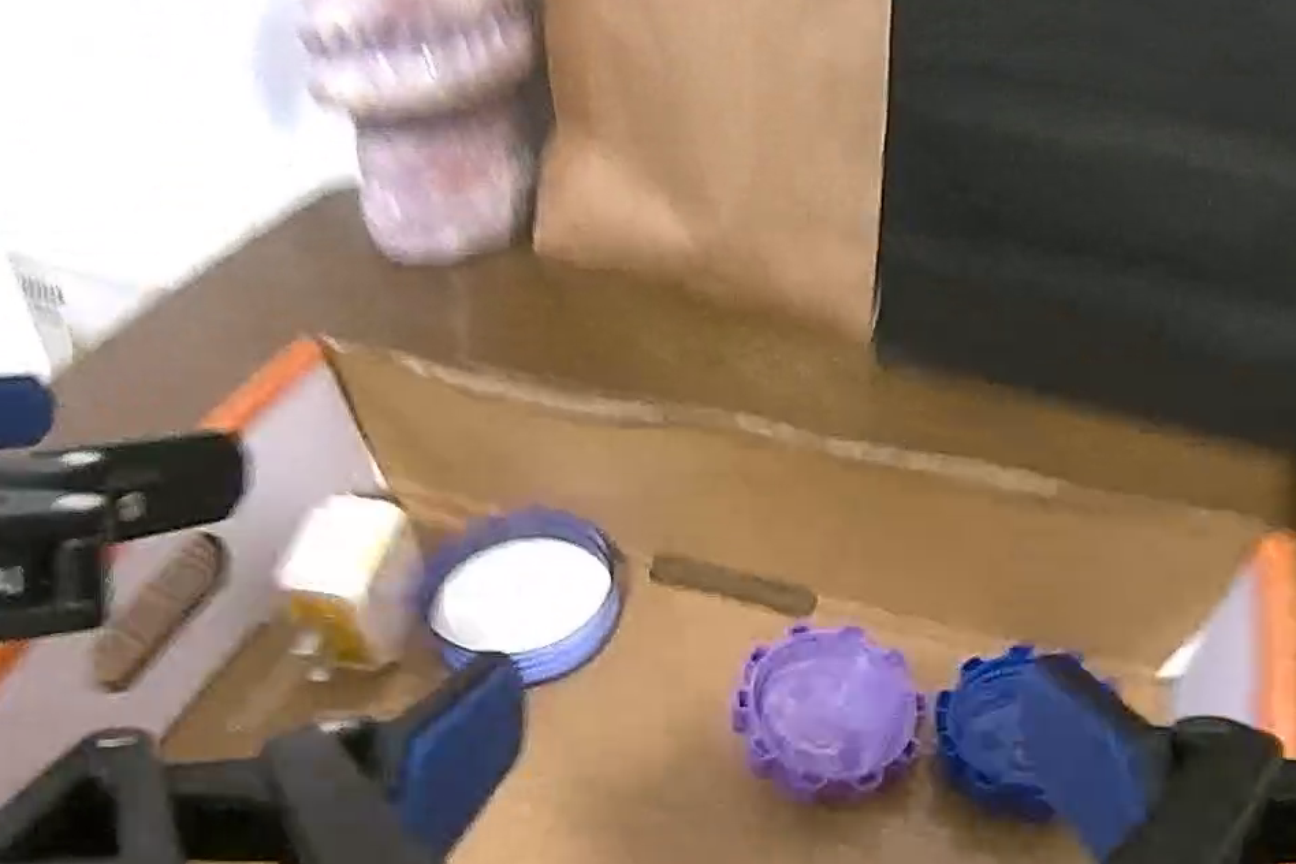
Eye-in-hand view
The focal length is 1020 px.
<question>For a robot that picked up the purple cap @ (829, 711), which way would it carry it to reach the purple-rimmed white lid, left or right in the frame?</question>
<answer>left</answer>
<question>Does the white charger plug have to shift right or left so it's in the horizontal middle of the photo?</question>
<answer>right</answer>
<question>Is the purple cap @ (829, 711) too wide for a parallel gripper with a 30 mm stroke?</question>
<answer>yep</answer>
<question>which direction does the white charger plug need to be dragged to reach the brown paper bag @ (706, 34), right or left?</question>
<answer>right</answer>
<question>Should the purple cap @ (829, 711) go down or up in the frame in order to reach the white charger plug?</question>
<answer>up</answer>
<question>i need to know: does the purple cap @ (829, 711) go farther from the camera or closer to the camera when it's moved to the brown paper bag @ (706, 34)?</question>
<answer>farther</answer>
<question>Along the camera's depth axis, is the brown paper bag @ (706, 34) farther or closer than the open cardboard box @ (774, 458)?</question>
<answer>farther</answer>
